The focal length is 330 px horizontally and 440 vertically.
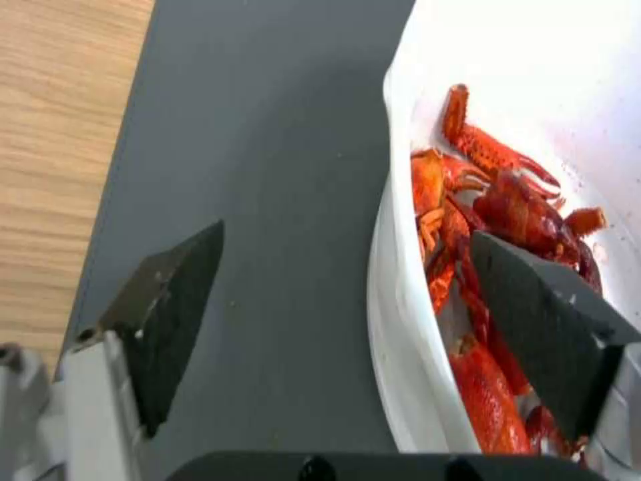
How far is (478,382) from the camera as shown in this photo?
12.5 centimetres

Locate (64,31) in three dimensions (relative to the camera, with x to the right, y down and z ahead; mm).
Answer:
(-143, -88, 180)

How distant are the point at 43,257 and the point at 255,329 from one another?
0.10m

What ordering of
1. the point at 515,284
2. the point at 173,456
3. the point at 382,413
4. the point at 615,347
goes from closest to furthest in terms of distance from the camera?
the point at 615,347, the point at 515,284, the point at 173,456, the point at 382,413

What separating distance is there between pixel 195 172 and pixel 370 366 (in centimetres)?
11.7

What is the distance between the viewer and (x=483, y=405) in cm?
12.2

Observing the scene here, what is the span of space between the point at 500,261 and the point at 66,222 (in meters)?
0.18

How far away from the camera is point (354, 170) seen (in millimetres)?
194

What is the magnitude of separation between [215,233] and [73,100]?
0.381ft

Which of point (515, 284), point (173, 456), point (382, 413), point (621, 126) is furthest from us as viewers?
point (621, 126)

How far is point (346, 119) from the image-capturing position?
203 millimetres

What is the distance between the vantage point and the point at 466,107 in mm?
178

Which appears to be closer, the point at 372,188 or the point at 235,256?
the point at 235,256

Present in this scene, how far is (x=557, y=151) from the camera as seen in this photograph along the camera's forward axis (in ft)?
0.64

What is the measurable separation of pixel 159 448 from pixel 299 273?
0.08 m

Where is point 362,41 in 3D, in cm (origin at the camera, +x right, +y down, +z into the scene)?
(3.0, -10.6, 22.8)

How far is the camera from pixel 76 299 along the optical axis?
0.14m

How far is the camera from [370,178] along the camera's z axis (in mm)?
194

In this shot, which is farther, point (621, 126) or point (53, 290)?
point (621, 126)

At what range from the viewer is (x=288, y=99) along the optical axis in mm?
198

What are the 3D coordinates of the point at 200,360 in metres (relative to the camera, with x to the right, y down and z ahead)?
(-0.053, 0.040, 0.144)

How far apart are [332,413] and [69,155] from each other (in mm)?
160

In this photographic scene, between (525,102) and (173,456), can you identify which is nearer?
(173,456)
